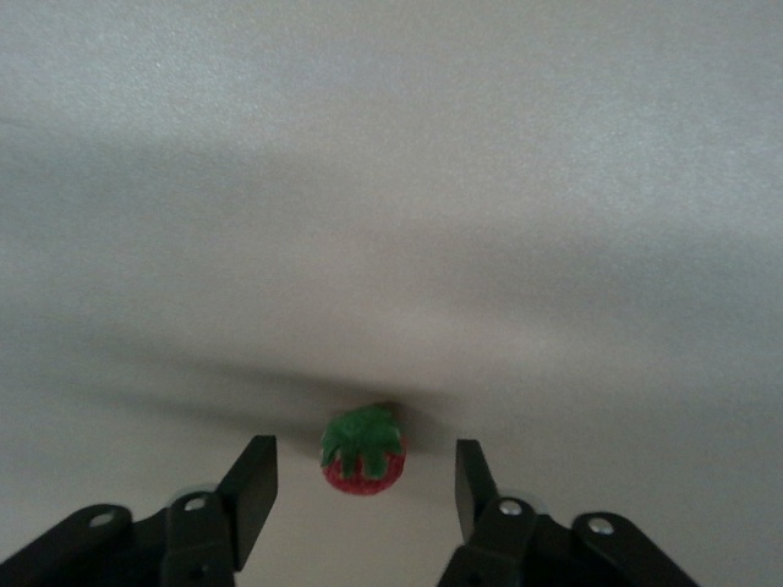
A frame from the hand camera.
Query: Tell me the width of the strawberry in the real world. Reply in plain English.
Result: The estimated width of the strawberry is 30mm.
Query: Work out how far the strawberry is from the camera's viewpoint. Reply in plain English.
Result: The range from the camera to the strawberry is 166mm.
